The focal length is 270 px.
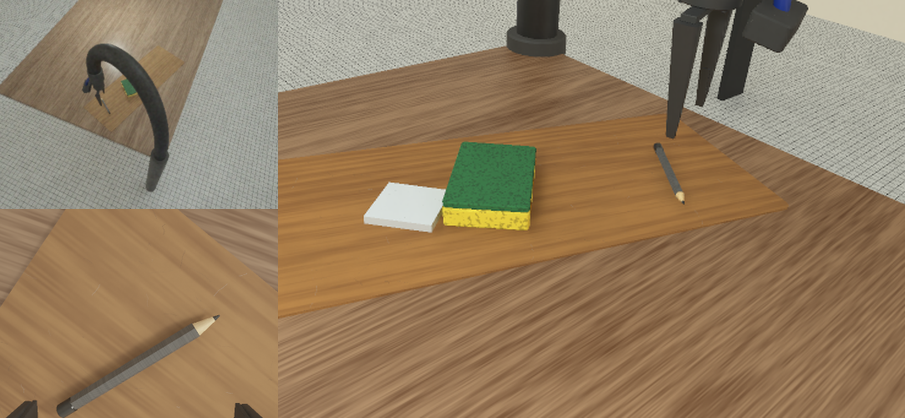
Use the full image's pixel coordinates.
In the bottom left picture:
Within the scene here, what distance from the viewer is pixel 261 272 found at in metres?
0.159

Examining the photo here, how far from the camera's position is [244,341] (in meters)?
0.166

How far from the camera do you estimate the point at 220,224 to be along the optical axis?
154mm

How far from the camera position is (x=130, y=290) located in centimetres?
16.2

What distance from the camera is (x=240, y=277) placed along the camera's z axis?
15.8 cm

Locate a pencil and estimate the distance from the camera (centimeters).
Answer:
(134, 366), 16.2 centimeters

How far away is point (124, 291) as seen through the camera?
0.162 metres

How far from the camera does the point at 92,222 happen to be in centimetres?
15.5
